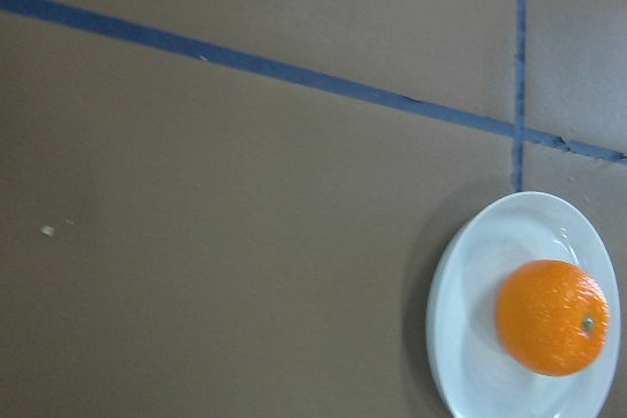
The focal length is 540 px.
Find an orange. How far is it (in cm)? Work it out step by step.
Pixel: (554, 319)
Endpoints: (544, 374), (558, 260)
Span in the image = √((558 - 544)² + (374 - 260)²) = 115 px
Physical span ≈ 7.9 cm
Distance = focal length × physical span / span in the image = 540 × 7.9 / 115 = 37.1 cm
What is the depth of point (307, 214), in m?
0.312
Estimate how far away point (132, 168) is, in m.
0.263
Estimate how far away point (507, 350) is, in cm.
38.0
